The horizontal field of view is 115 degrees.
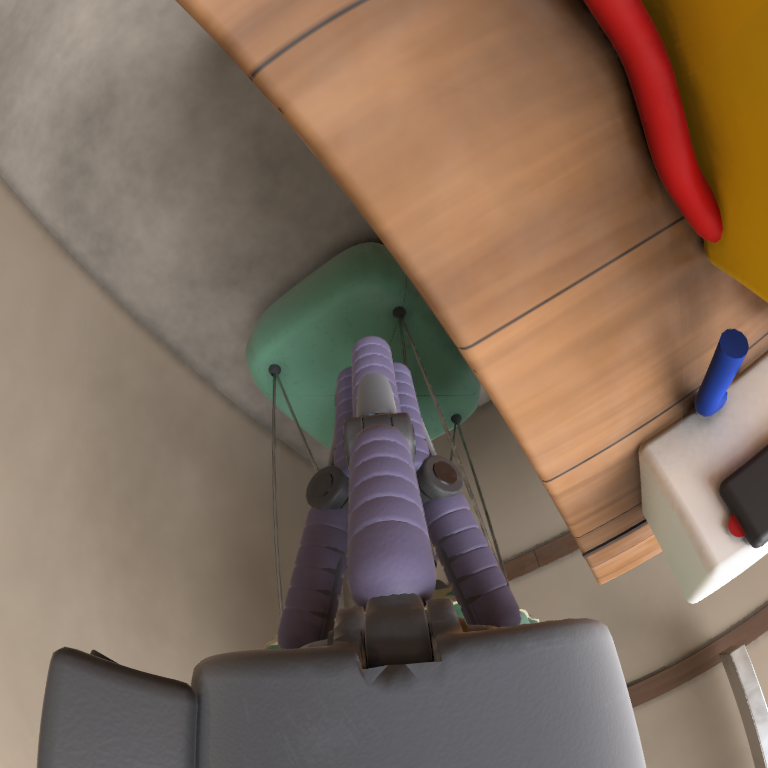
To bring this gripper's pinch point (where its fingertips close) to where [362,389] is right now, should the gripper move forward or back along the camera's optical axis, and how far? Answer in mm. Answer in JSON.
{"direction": "back", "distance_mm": 25}

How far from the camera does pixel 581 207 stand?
0.119m

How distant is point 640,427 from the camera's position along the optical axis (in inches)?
8.21

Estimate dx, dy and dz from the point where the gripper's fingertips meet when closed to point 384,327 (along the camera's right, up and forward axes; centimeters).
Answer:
(0.4, 11.6, 63.6)

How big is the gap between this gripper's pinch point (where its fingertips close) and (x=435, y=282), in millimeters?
44

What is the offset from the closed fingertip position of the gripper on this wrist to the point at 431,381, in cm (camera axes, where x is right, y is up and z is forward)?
(11.2, 0.6, 73.8)

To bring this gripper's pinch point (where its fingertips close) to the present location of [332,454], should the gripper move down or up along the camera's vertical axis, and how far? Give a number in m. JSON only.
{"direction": "down", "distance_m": 0.021}

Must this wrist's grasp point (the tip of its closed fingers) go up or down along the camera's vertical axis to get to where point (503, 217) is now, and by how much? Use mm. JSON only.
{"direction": "up", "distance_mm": 59}

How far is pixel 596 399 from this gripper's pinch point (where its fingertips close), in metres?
0.130

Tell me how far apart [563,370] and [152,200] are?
0.919 m

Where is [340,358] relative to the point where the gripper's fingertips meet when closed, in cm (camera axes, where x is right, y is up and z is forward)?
(-8.9, 5.5, 67.2)

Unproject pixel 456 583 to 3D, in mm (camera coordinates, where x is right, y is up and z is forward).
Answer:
(18, -50, 86)

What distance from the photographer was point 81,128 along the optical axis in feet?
1.776

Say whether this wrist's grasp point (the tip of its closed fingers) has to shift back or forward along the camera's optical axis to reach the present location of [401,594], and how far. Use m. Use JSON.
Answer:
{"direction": "back", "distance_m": 0.086}

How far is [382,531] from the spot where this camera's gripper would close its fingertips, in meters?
0.081

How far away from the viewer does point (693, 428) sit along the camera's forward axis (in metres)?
0.194

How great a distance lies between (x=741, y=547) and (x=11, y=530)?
2.775ft

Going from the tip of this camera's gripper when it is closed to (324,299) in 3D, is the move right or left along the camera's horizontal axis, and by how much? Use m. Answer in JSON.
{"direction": "left", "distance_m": 0.115}

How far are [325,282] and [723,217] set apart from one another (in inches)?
28.38

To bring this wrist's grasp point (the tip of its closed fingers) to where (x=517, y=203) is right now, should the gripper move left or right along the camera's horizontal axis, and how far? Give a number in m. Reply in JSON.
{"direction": "right", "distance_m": 0.050}
